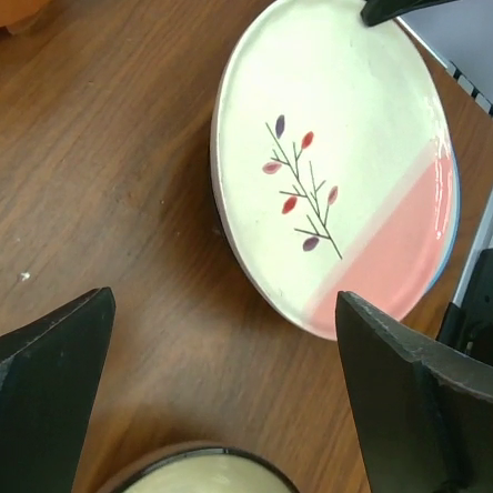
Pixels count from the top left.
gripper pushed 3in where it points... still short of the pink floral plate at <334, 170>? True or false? true
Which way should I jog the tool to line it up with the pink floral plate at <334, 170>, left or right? right
